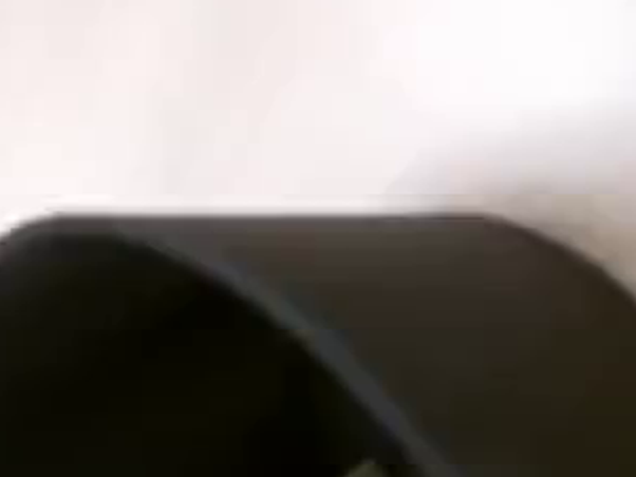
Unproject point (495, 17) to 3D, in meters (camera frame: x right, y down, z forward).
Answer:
(0.035, -0.045, 0.165)

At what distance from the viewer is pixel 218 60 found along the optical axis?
203 millimetres

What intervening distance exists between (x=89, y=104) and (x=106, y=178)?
0.95 inches

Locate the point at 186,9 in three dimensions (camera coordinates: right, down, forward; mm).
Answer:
(-36, -63, 207)

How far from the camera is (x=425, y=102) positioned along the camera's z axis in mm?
175

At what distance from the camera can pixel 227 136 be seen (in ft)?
0.675

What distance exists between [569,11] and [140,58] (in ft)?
0.384

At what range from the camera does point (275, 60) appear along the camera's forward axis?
194mm

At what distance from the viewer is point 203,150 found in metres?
0.211

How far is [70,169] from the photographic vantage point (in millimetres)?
244

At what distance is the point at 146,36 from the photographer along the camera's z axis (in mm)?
216

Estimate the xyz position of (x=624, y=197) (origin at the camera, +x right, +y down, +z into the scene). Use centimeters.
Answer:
(5.8, -0.7, 15.7)

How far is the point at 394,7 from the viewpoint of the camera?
0.578 feet

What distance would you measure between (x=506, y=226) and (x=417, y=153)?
0.099 ft

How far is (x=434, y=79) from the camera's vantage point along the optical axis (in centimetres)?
17.3

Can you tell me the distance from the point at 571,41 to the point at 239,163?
85mm
